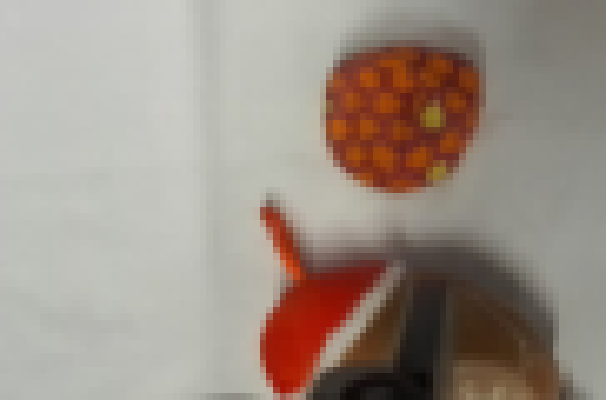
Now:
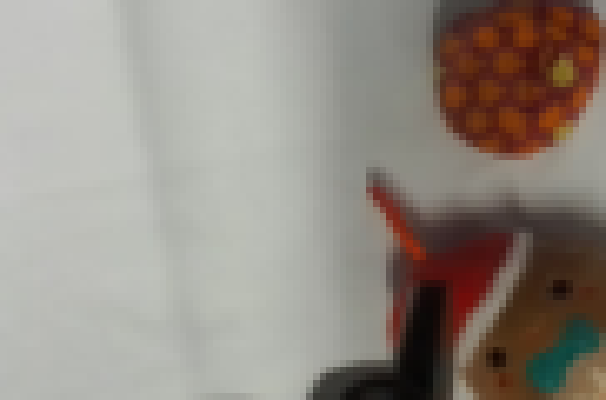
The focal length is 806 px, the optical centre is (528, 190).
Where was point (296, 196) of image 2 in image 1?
[195, 210]
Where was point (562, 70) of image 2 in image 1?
[432, 114]
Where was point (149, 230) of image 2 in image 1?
[57, 228]
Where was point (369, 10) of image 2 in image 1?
[274, 45]
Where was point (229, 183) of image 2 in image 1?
[134, 192]
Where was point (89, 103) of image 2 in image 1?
[12, 106]
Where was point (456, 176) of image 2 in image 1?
[343, 206]
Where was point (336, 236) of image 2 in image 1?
[230, 252]
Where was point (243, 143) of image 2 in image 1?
[149, 156]
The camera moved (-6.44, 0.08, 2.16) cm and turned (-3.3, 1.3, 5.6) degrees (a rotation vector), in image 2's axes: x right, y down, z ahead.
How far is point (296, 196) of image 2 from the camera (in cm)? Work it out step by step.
In image 1: (195, 210)
Lens distortion: small
With the camera's turn undone = (195, 210) rotated by (3.3, -1.3, -5.6) degrees = (175, 197)
Disparity in x = 175 - 296 = -121 px
Pixels from centre = 175 - 528 = -353 px
Depth = (focal length · move right - pixels from centre · move ahead) / disparity = (806 · (-6.44) - (-353) · 2.16) / (-121) = (-5190.64 - (-762.48)) / (-121) = -4428.16 / (-121) = 36.6 cm
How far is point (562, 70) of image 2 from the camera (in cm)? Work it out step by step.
In image 1: (432, 114)
Lens distortion: small
With the camera's turn undone = (432, 114) rotated by (3.3, -1.3, -5.6) degrees = (403, 77)
Disparity in x = 403 - 562 = -159 px
Pixels from centre = 403 - 528 = -125 px
Depth = (focal length · move right - pixels from centre · move ahead) / disparity = (806 · (-6.44) - (-125) · 2.16) / (-159) = (-5190.64 - (-270)) / (-159) = -4920.64 / (-159) = 30.9 cm
